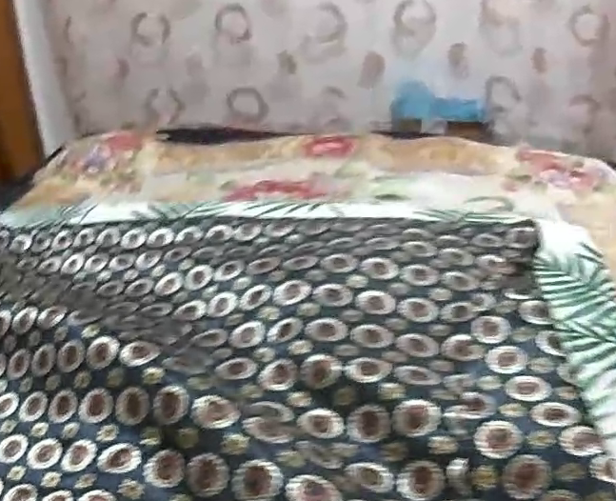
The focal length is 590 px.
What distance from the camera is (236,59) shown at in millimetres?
2045

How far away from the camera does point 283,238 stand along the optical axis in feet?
1.077

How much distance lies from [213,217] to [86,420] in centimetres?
17.3

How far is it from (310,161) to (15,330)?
1.098 meters

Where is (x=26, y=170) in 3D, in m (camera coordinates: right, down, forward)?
(-0.714, -0.234, 1.388)

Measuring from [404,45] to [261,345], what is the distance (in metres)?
1.876

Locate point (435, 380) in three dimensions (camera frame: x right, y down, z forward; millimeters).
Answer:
(49, 48, 216)

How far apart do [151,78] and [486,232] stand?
203.2 centimetres

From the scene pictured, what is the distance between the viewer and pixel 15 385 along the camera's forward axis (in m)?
0.238

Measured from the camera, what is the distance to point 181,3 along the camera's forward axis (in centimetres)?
197.0

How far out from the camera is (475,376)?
214 millimetres

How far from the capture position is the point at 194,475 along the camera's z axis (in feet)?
0.608

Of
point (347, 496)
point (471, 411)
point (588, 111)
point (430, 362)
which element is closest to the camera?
point (347, 496)

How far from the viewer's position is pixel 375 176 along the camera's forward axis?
123.3 centimetres

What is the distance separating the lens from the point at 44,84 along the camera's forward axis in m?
2.168

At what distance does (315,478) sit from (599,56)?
2031 millimetres

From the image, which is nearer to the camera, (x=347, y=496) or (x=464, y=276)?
(x=347, y=496)

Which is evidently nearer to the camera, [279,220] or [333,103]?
[279,220]

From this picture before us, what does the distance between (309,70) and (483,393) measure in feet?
6.407

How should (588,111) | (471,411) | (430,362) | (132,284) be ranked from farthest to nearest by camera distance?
(588,111) > (132,284) > (430,362) > (471,411)

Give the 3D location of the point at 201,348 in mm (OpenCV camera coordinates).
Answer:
(-47, 43, 254)

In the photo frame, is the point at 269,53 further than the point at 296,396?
Yes

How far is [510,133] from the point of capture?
1959 mm
